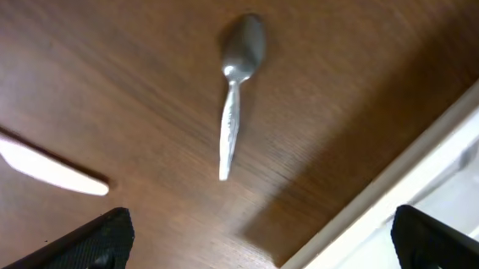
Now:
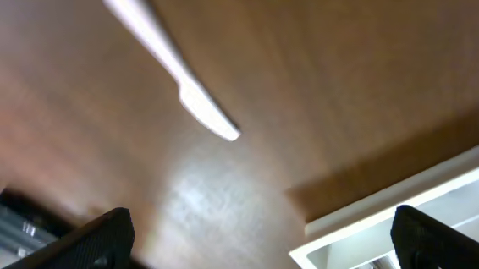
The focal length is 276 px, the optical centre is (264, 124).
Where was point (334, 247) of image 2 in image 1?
out of view
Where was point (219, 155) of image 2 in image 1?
hidden
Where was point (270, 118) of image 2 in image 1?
[138, 151]
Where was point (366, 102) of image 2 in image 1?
[251, 86]
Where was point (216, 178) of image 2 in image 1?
hidden
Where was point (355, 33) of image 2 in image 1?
[174, 1]
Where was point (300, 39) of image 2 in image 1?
[108, 39]
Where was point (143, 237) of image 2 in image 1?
out of view
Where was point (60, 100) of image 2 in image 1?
out of view
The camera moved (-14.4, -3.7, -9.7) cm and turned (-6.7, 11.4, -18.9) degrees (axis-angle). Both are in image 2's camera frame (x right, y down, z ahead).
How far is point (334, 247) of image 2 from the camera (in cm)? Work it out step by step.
Same point in image 1: out of view, so can't triangulate
Depth ≈ 39.5 cm
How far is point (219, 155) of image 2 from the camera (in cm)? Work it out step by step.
Same point in image 1: hidden, so can't triangulate
Depth ≈ 30.5 cm
